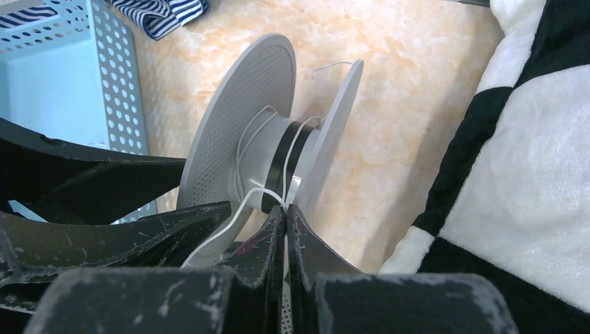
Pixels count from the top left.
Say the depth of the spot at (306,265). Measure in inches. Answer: 3.0
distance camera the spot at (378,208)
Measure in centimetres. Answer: 34.0
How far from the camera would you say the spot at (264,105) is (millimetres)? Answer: 237
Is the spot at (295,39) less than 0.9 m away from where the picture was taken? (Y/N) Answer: Y
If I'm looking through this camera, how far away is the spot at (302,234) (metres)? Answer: 0.102
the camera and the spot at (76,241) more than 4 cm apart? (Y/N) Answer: Y
